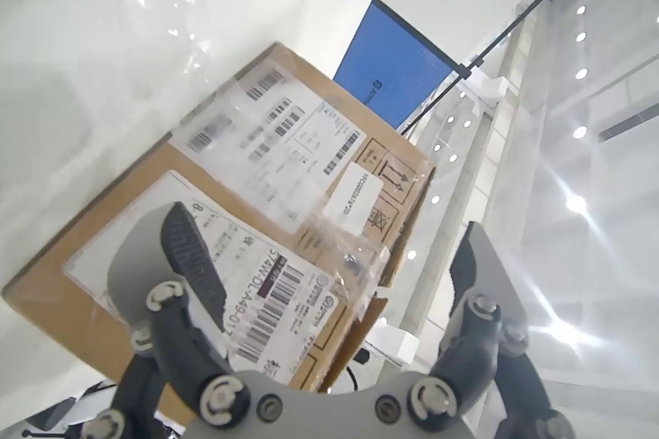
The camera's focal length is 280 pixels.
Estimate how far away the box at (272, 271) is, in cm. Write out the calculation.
Actual size: about 16.0 cm
Opposite edges: (134, 164), (348, 330)
Size in the image = sqrt((348 - 134)^2 + (330 - 164)^2) = 271 px
Distance = focal length * actual size / size in the image = 280 * 16.0 / 271 = 16.5 cm
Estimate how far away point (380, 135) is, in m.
0.208
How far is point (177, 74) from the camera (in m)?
0.139
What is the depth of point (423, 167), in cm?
21.3
